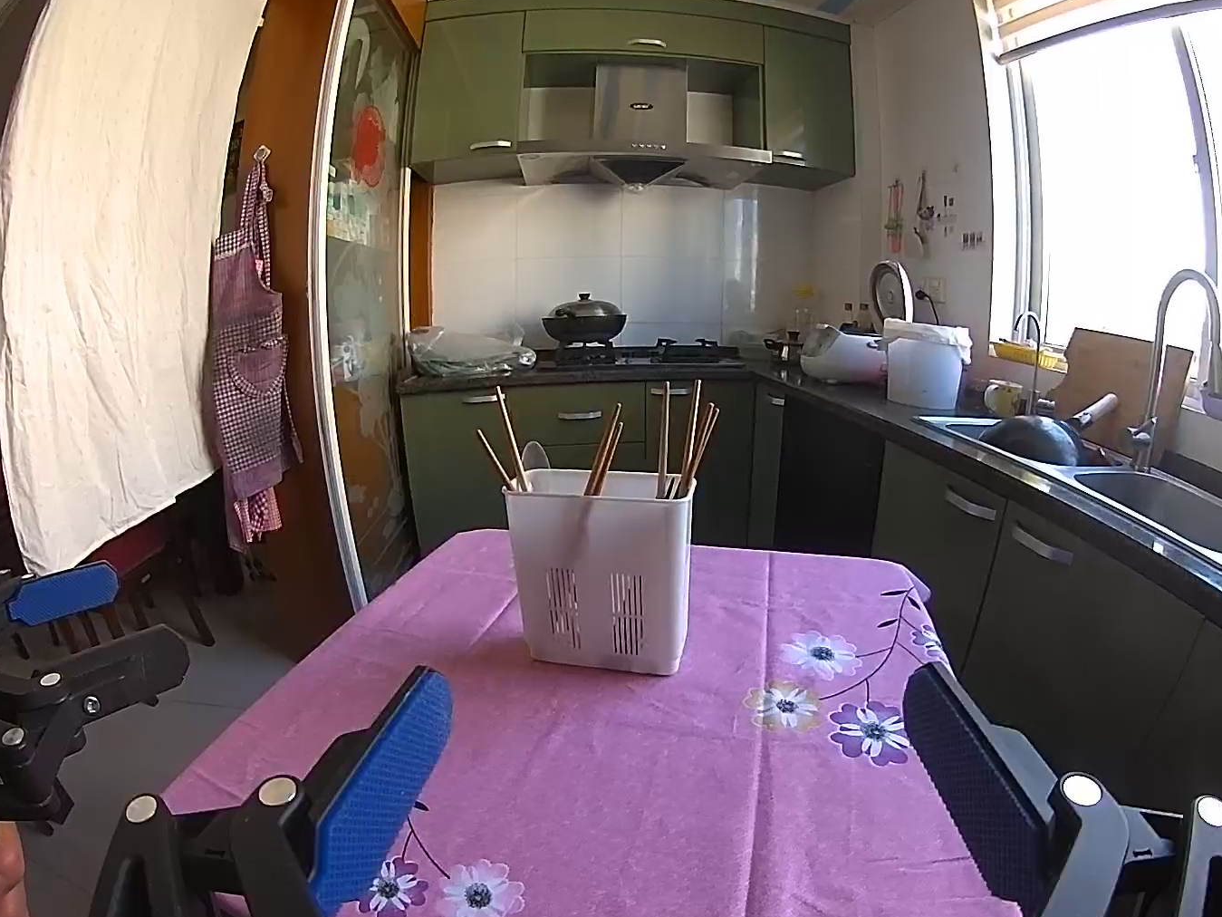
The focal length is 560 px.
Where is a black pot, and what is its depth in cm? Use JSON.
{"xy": [582, 322], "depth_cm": 192.2}
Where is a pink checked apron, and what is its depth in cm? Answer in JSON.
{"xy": [250, 419], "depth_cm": 110.5}
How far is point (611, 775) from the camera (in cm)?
35.1
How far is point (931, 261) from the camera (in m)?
1.640
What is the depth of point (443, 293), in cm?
212.1
